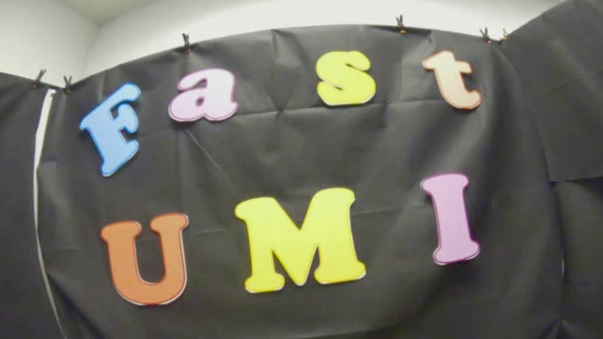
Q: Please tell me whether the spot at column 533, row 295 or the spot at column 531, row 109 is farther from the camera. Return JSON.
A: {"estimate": "spot at column 531, row 109"}
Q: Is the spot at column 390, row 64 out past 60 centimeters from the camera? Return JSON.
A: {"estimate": true}
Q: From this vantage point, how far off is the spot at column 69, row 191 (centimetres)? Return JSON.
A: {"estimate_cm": 87.8}
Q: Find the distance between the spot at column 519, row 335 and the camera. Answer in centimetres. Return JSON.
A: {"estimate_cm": 68.3}
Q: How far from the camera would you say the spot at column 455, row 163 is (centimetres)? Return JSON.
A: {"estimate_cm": 87.6}
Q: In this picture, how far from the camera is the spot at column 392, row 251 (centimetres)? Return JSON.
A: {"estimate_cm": 81.4}
